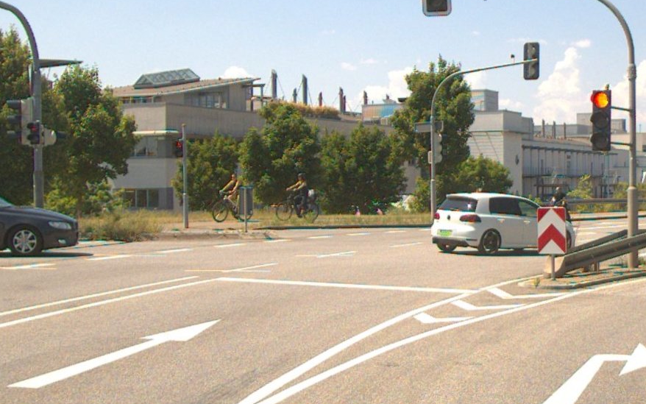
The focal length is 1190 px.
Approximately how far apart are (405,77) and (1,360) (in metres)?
54.3

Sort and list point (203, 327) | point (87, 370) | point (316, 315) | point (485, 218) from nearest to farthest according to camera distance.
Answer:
point (87, 370) < point (203, 327) < point (316, 315) < point (485, 218)

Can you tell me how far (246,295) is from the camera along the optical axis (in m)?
16.7

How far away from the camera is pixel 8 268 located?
69.9 ft

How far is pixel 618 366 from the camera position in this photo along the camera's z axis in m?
10.8

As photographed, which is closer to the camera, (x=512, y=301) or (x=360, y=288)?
(x=512, y=301)

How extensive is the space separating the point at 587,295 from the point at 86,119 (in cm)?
4351

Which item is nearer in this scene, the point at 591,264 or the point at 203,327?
the point at 203,327

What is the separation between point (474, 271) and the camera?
22742 millimetres

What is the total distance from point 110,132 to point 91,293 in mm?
45453

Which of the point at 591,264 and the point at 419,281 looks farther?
the point at 591,264

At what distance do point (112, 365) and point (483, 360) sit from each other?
333 centimetres

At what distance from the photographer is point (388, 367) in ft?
34.3

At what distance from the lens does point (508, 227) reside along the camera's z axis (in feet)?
96.0

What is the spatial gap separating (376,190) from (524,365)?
69317mm

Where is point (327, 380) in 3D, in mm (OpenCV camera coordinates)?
(44, 1384, 9692)

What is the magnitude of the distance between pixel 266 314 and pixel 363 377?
15.1 feet

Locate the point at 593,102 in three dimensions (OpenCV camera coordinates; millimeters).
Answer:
(5258, -1846, 22746)

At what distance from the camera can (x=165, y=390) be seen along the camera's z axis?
355 inches

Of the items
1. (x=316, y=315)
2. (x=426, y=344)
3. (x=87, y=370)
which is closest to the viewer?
(x=87, y=370)

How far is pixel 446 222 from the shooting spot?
94.4 ft

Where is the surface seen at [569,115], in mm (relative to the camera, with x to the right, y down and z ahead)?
(4146, -1400, 19770)

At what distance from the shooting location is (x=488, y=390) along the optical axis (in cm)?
939
